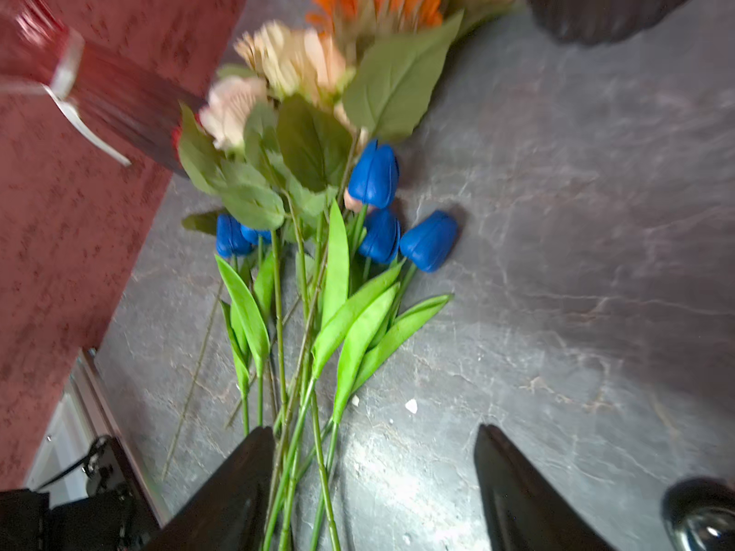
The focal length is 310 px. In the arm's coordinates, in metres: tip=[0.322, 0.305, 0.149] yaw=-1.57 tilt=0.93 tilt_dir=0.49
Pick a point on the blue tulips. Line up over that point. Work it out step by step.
Blue tulips: pixel (376, 173)
Spot straight below the gripper: (478, 412)
Error right in the picture ~ -0.037 m
Error up in the picture ~ 0.141 m
Picture right, in the arm's axes = (cos(yaw), sin(yaw)) = (cos(-1.57), sin(-1.57)) = (0.001, -1.000)
Picture up, in the arm's axes = (-sin(yaw), cos(yaw)) = (1.000, 0.001)
Move = error right * picture right + error up * picture up = -0.037 * (0.001, -1.000) + 0.141 * (1.000, 0.001) = (0.141, 0.037) m
Goal = tip + move = (0.322, 0.305) + (0.141, 0.037) = (0.463, 0.342) m
Distance to move = sqrt(0.141**2 + 0.037**2) = 0.146 m
Already lined up (within 0.02 m)? 0.146 >= 0.02, so no
